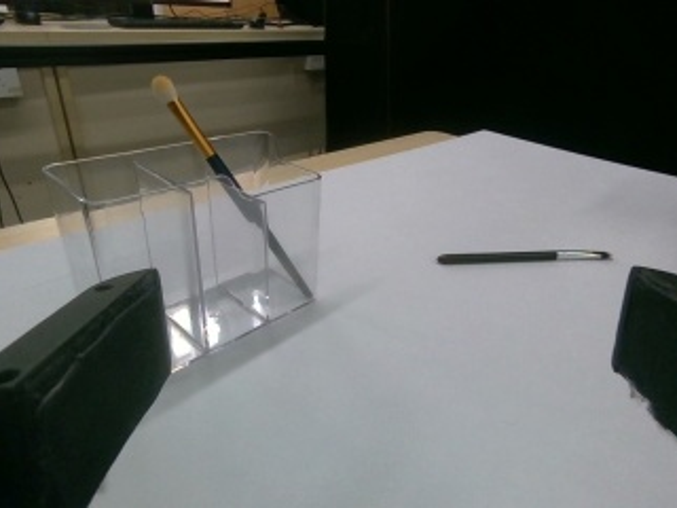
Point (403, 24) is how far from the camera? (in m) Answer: Approximately 1.56m.
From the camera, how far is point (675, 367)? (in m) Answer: Approximately 0.07m.
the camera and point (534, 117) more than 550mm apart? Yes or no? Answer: Yes.
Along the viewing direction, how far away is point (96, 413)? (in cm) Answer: Approximately 7cm.
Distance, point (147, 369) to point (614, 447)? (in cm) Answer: Approximately 22cm.
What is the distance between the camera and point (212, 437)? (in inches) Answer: Approximately 8in.
